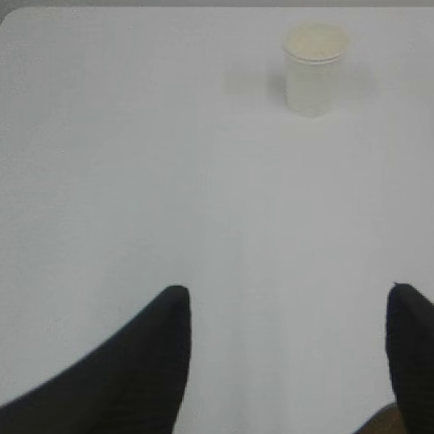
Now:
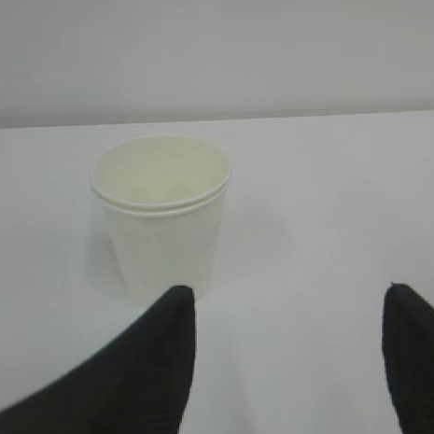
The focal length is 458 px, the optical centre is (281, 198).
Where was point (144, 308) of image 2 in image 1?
[294, 113]
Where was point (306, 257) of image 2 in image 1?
[382, 99]
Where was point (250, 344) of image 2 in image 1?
[345, 135]
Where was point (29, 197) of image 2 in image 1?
[232, 50]
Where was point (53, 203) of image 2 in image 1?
[245, 55]
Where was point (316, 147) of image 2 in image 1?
[407, 30]
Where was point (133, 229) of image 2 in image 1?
[297, 70]
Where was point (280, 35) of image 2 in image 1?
out of view
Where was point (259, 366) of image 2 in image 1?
[348, 144]
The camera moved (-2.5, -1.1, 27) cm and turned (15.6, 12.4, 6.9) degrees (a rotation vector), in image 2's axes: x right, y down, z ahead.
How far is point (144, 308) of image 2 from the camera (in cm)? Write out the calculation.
In image 1: (294, 113)
Lens distortion: small
Corrected for the turn = (294, 113) rotated by (-15.6, -12.4, -6.9) degrees = (191, 244)
Parallax in y = 244 − 308 = -64 px
Pixels from centre = 244 − 198 = 46 px
Depth = (focal length × move down − pixels from centre × move ahead) / parallax = (458 × (-1.1) − 46 × 27) / (-64) = (-503.8 − 1242) / (-64) = -1745.8 / (-64) = 27.3 cm
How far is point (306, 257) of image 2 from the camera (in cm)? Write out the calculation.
In image 1: (382, 99)
Lens distortion: small
Corrected for the turn = (382, 99) rotated by (-15.6, -12.4, -6.9) degrees = (275, 221)
Parallax in y = 221 − 257 = -36 px
Pixels from centre = 221 − 198 = 23 px
Depth = (focal length × move down − pixels from centre × move ahead) / parallax = (458 × (-1.1) − 23 × 27) / (-36) = (-503.8 − 621) / (-36) = -1124.8 / (-36) = 31.2 cm
